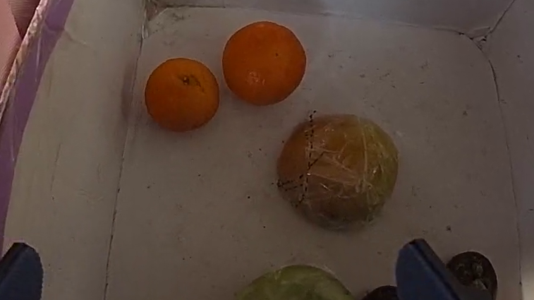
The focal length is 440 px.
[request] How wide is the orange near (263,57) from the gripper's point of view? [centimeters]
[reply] Approx. 4.4 cm.
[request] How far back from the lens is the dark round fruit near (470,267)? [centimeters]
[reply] Approx. 19.2 cm.
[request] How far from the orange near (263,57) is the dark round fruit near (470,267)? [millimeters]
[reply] Approx. 157 mm.
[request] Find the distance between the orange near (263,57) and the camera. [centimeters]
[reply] Approx. 22.1 cm.
